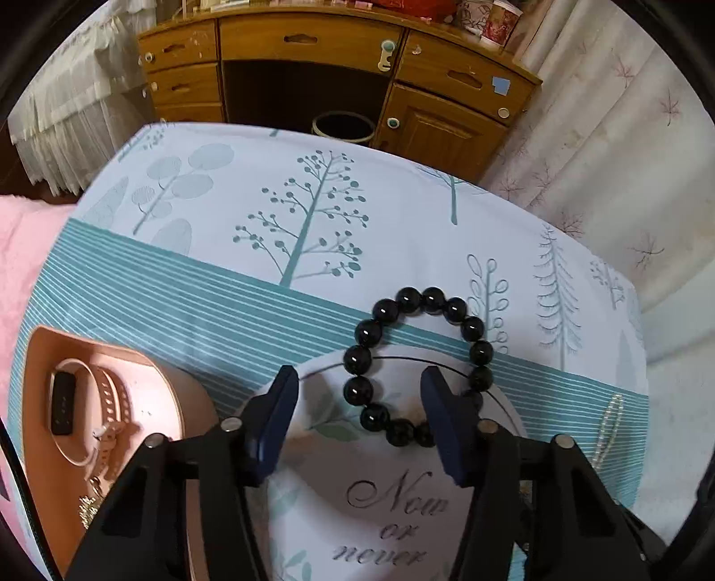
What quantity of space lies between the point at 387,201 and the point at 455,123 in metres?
0.615

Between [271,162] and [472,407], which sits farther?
[271,162]

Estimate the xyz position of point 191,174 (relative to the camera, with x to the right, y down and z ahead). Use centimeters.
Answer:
(-12.8, -10.0, 17.0)

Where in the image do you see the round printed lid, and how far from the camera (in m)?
[384,500], 0.114 m

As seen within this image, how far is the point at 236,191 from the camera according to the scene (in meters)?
0.169

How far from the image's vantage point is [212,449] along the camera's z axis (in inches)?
2.48

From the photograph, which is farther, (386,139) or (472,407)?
(386,139)

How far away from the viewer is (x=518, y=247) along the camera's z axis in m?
0.195

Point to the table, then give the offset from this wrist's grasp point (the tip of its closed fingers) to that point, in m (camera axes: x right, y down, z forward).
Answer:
(201, 295), offset (-0.087, -0.039, 0.008)

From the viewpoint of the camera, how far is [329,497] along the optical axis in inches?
4.37

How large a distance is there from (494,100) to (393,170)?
1.915ft

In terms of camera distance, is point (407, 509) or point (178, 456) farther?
point (407, 509)

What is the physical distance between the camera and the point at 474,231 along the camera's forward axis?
190mm

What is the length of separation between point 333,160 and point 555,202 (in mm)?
444

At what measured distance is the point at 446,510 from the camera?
0.114 metres

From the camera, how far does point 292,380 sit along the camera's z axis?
0.355ft

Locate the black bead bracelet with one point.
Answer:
(418, 368)

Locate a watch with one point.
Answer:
[65,404]

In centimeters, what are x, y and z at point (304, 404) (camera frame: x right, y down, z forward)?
(-2.6, 5.0, 12.8)

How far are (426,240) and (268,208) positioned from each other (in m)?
0.107

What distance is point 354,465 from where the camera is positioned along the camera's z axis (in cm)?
11.9

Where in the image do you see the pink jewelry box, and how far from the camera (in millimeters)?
(178, 402), 80 millimeters
